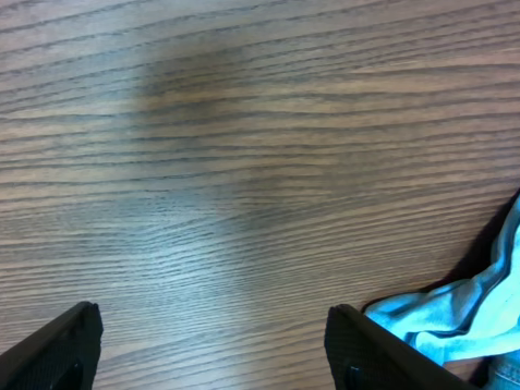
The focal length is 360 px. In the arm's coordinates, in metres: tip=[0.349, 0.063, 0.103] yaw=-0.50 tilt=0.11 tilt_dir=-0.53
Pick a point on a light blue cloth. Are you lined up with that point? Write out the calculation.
Light blue cloth: at (491, 314)
Spot straight below the gripper: (192, 172)
Offset right in the picture ≈ 0.175 m
Offset up in the picture ≈ -0.081 m
Picture right, in the arm's axes = (cos(yaw), sin(yaw)) = (cos(-0.50), sin(-0.50)) = (0.878, -0.479)
Picture up, in the arm's axes = (-sin(yaw), cos(yaw)) = (0.479, 0.878)
Move = offset right × picture right + offset up × picture up = 0.175 × (0.878, -0.479) + (-0.081) × (0.479, 0.878) = (0.115, -0.155) m
Target = tip + move = (0.349, 0.063) + (0.115, -0.155) = (0.464, -0.092) m
Distance to move = √(0.115² + (-0.155)²) = 0.193 m
Lined up (within 0.02 m)? 0.193 ≥ 0.02, so no
